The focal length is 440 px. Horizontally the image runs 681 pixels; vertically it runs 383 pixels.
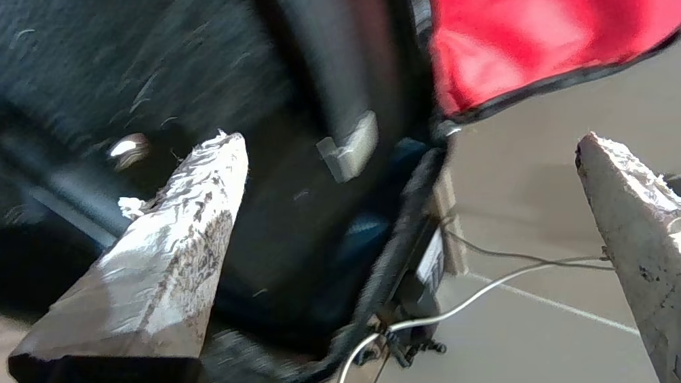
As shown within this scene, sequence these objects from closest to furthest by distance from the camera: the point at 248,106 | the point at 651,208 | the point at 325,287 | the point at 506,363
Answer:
the point at 651,208, the point at 248,106, the point at 325,287, the point at 506,363

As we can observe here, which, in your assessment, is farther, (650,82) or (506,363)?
(506,363)

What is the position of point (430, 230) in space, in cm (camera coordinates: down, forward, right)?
(6.1, 68.5, 14.3)

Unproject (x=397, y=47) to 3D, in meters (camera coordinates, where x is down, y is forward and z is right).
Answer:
(-0.087, 0.259, 0.035)

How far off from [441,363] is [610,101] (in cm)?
55.0

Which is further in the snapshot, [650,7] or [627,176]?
[650,7]

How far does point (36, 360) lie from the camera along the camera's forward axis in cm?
6.5

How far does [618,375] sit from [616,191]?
2.312 feet

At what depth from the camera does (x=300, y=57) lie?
19.1 centimetres

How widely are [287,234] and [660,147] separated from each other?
1.201ft

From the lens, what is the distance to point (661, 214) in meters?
0.079

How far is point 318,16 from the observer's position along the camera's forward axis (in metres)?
0.187

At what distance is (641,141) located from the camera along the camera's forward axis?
0.389 meters

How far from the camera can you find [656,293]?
7.9 centimetres

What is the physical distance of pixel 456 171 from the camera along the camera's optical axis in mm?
581

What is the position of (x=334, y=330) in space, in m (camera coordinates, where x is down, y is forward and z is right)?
(0.070, 0.226, -0.003)

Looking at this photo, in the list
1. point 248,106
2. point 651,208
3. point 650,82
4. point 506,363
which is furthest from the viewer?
point 506,363

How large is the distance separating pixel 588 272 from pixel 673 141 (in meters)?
0.292

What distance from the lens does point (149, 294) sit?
0.072m

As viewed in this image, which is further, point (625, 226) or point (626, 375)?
point (626, 375)

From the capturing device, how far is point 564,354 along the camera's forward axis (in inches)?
26.77

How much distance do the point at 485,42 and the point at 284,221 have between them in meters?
0.175
